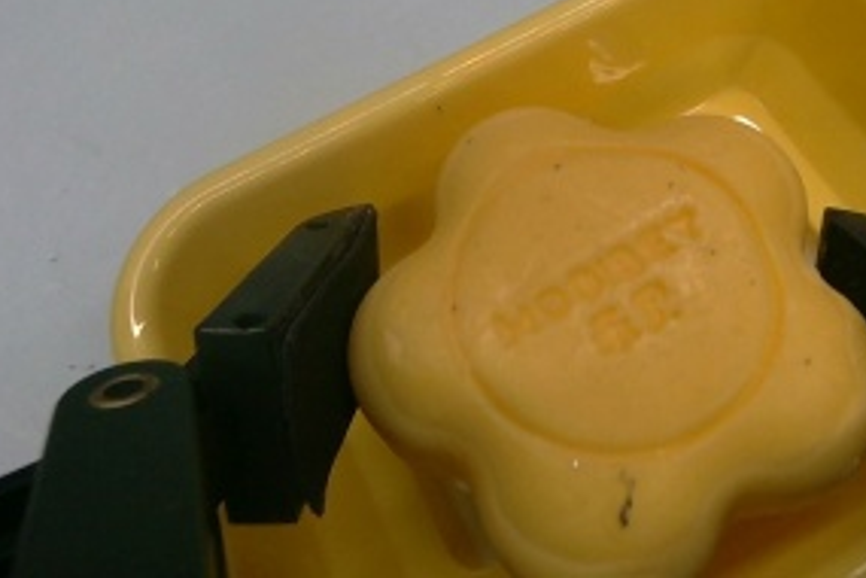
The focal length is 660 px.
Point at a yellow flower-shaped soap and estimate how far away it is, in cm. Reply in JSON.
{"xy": [618, 372], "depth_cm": 7.3}
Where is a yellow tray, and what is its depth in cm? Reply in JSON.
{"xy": [761, 25], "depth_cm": 12.0}
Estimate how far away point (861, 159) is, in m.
0.115
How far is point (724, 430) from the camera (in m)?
0.071
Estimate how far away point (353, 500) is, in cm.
10.4
